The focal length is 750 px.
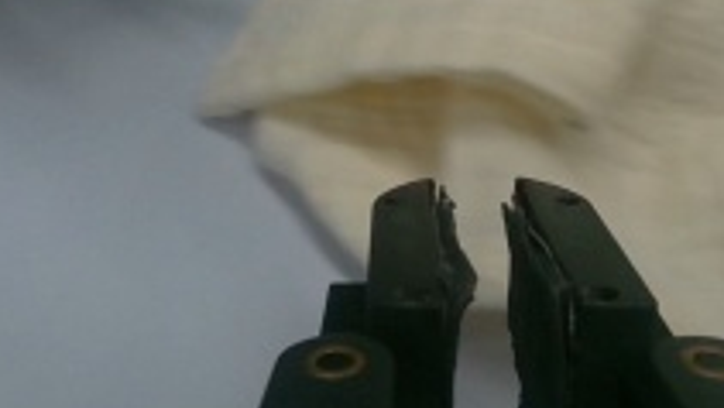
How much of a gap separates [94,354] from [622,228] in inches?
4.86

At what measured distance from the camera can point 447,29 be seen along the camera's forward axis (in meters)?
0.175

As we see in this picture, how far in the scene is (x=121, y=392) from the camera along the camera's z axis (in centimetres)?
17.1

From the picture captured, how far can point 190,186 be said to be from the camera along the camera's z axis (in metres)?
0.194

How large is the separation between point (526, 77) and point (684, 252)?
0.051 meters

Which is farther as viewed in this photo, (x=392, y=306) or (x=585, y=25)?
(x=585, y=25)

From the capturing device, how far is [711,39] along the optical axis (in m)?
0.172

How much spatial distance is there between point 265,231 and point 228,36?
0.066 metres

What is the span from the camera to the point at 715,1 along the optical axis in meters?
0.174

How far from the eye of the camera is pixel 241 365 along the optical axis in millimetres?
168

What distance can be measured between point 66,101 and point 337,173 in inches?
3.48

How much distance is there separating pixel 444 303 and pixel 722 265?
100mm

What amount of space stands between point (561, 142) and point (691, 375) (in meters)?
0.108

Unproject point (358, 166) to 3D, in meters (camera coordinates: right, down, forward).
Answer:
(-0.001, -0.009, 0.182)

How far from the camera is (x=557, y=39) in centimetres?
16.7

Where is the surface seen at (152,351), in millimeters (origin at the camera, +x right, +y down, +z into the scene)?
(-47, 34, 174)

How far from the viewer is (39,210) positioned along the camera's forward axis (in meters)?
0.201

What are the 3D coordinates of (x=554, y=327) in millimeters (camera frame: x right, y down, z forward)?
(20, 13, 78)

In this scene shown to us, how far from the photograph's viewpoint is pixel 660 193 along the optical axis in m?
0.164

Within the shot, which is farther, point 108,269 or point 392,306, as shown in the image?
point 108,269

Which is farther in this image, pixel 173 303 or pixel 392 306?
pixel 173 303
